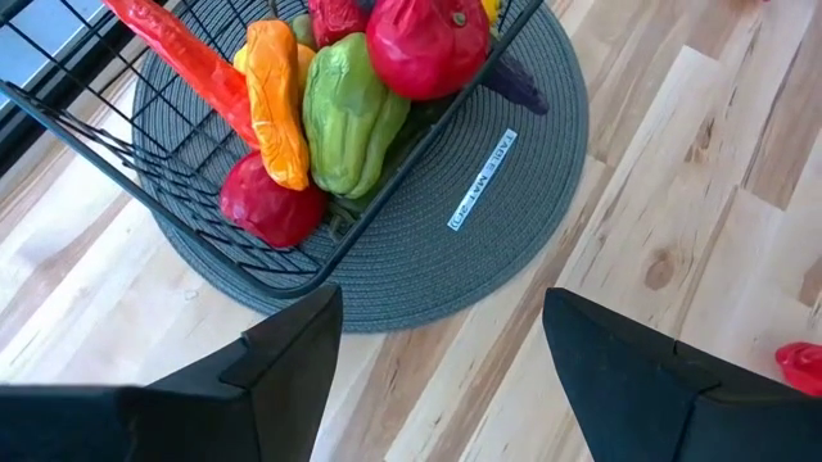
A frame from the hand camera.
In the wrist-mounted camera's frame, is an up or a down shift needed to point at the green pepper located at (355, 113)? Up.
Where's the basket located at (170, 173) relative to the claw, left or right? Left.
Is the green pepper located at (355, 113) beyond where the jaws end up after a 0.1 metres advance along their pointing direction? Yes.
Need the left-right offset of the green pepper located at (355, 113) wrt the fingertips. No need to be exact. 0.05 metres left.
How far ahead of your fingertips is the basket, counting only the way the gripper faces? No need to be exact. 0.23 metres.
